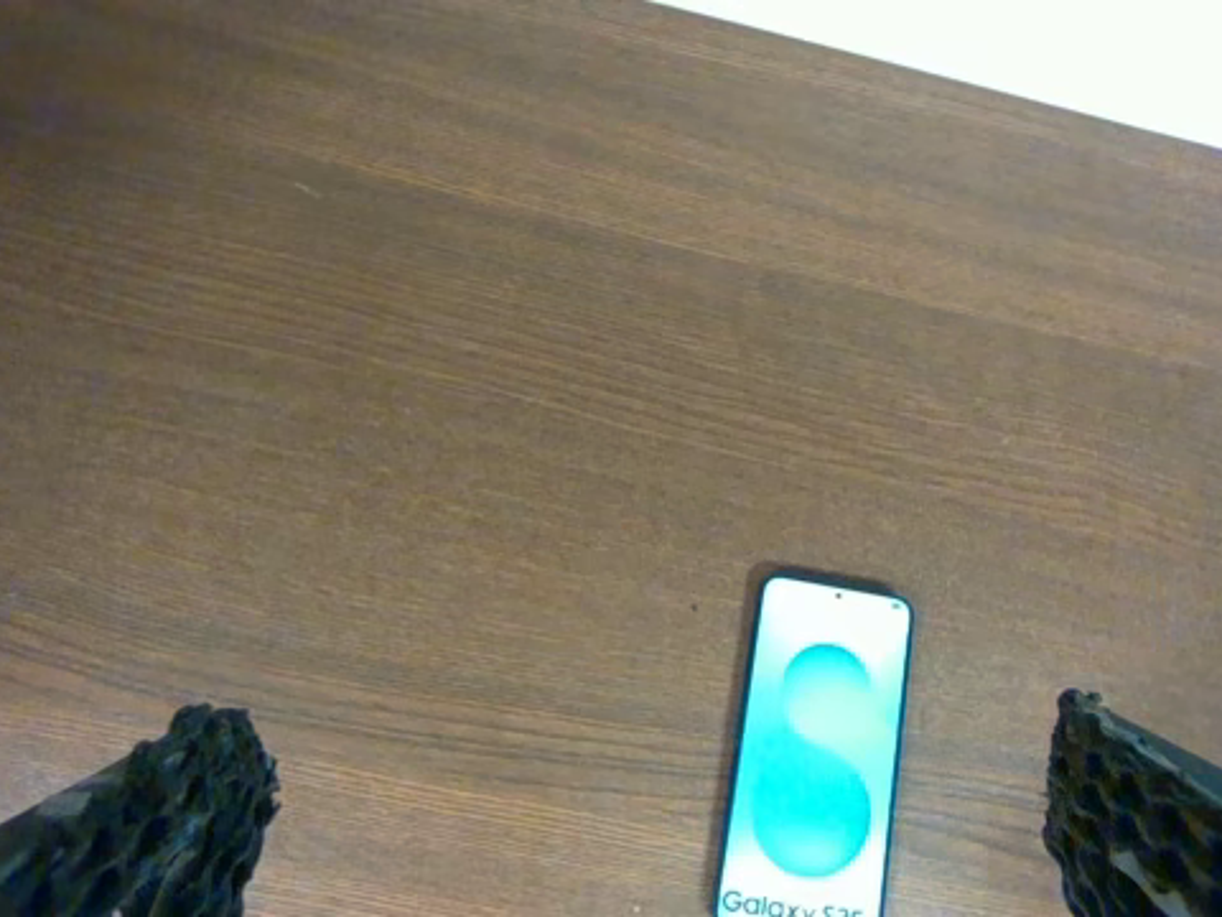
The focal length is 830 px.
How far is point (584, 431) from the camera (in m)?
0.408
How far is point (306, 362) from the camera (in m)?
0.399
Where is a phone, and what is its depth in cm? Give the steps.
Position in the image: (828, 666)
Endpoints: (742, 742), (896, 757)
Size in pixels = √((896 - 742)² + (757 - 742)²) = 155 px
True size ≈ 7.3 cm
Depth = focal length · true size / size in pixels = 830 · 7.3 / 155 = 39.1 cm
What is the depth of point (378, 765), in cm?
36.2
